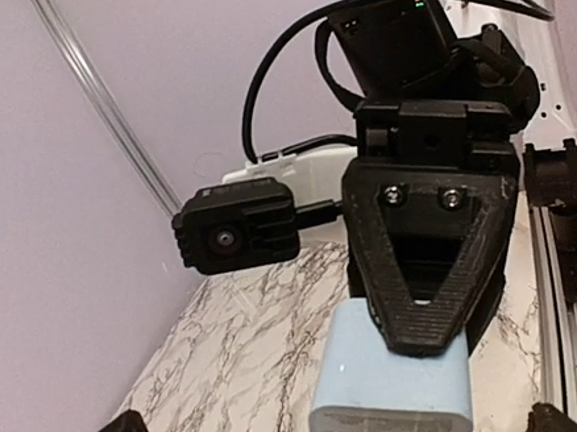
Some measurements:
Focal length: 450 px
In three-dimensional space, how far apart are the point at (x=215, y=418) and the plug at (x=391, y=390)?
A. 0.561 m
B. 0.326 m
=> A
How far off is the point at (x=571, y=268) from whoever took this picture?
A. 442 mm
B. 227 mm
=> A
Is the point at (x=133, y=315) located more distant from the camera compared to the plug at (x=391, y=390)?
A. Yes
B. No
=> A
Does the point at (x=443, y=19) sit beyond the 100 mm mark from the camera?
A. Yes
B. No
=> A
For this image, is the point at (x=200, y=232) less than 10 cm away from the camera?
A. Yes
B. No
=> B
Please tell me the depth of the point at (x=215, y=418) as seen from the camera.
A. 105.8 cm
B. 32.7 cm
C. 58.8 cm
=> C
